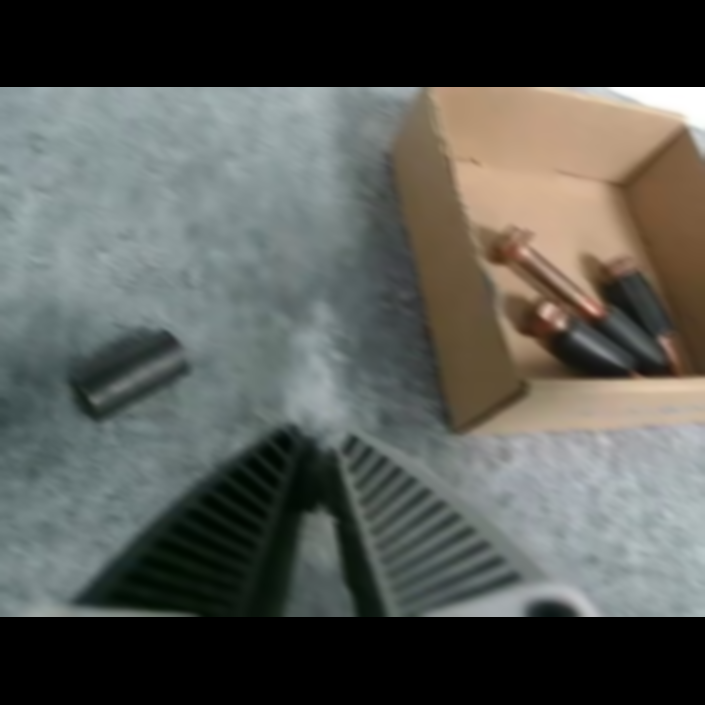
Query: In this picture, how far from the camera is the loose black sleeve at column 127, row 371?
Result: 20.6 centimeters
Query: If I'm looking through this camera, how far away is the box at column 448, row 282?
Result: 25.0 centimeters
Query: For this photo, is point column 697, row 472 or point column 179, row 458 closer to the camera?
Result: Point column 179, row 458
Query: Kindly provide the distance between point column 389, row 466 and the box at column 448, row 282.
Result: 15.1 centimeters
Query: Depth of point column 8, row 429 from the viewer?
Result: 19.8 centimeters
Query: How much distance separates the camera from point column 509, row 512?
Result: 24.2 centimeters
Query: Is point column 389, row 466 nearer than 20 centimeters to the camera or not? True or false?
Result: True
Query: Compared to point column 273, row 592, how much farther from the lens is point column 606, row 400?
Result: 13.3 centimeters
